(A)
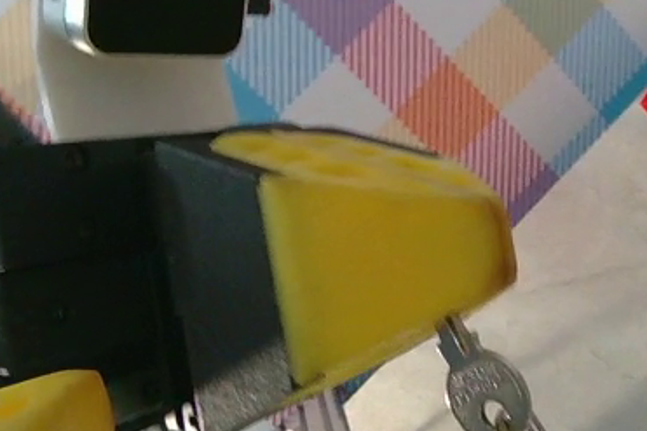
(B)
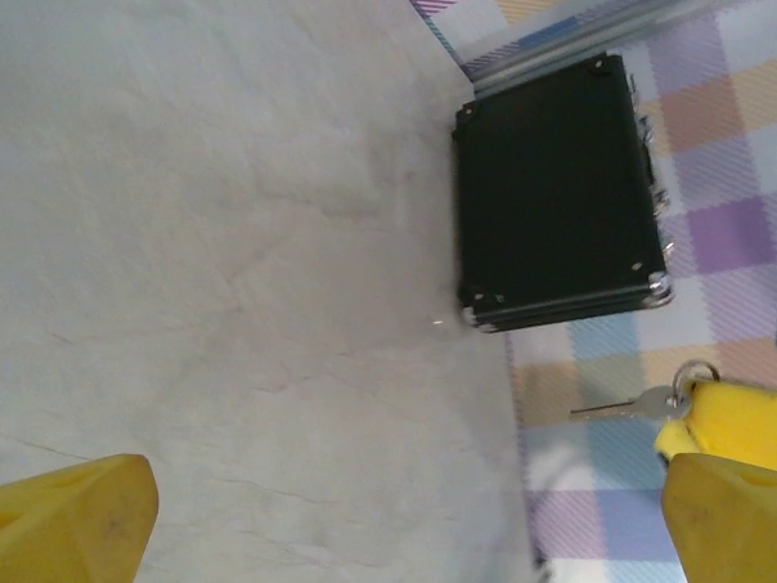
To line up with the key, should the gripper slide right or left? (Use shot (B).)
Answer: right
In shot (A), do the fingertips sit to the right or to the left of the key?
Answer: left
